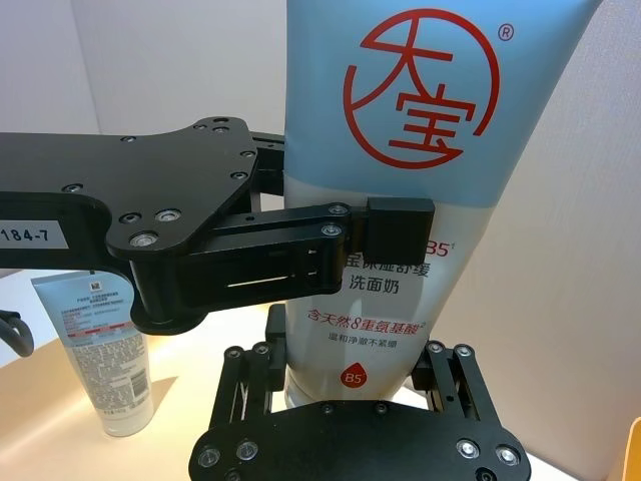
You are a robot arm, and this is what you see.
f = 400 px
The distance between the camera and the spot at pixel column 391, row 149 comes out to 11 cm.
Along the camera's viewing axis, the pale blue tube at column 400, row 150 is 11 cm out.
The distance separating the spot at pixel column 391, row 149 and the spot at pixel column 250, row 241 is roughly 4 cm.
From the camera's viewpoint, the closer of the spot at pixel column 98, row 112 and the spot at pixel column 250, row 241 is the spot at pixel column 250, row 241.
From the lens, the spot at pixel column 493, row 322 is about 35 cm away.
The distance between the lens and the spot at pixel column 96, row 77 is 60 cm.
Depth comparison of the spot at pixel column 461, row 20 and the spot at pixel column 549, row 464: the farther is the spot at pixel column 549, row 464.
